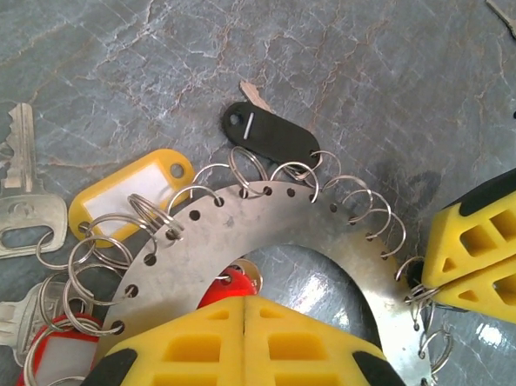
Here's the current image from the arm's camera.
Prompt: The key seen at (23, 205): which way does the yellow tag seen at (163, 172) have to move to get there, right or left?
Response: left

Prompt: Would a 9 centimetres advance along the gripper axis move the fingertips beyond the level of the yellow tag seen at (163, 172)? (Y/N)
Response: Y

